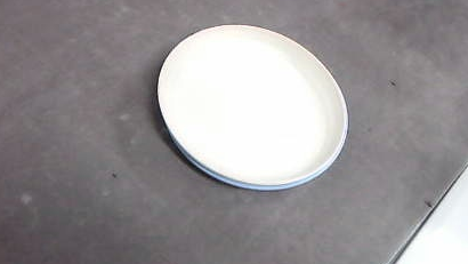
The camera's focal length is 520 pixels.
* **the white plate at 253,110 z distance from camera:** 57 centimetres
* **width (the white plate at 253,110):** 20 centimetres
